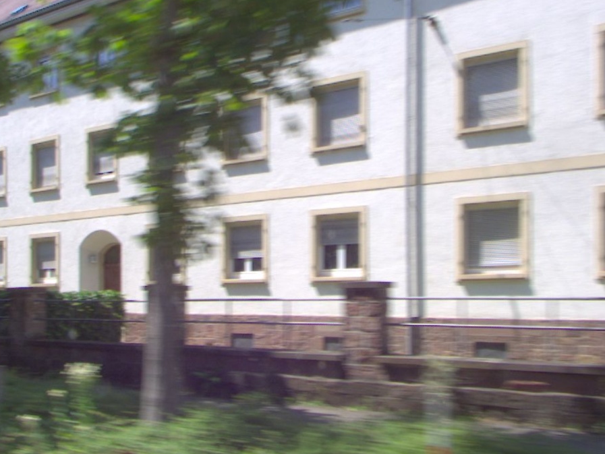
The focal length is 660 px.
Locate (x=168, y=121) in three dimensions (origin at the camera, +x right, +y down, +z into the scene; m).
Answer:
(-1.06, -0.79, 5.26)

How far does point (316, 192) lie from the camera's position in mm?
16160

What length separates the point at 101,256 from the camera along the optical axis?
816 inches

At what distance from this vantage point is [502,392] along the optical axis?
24.9 ft

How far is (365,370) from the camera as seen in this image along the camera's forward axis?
8.55 meters

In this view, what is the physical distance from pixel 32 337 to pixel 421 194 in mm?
8588

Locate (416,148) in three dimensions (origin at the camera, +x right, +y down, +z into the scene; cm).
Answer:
(251, -164, 1498)

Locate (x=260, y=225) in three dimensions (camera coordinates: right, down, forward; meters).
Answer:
(-1.10, -0.02, 17.17)

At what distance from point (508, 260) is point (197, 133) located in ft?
33.3

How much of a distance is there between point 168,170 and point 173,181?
95mm

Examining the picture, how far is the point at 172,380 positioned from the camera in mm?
5154

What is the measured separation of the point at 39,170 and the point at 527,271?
628 inches

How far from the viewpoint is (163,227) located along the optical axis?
488 cm

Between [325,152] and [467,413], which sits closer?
[467,413]

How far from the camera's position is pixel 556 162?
13427 mm

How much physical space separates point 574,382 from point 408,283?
7333mm

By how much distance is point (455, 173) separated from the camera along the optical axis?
14.5 meters

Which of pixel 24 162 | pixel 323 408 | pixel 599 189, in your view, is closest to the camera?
pixel 323 408

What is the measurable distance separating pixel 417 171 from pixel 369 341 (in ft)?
23.2

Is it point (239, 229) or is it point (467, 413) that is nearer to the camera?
point (467, 413)

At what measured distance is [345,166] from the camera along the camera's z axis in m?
15.9

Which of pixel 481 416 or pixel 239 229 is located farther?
pixel 239 229

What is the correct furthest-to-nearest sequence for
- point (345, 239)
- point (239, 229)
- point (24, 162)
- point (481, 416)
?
1. point (24, 162)
2. point (239, 229)
3. point (345, 239)
4. point (481, 416)
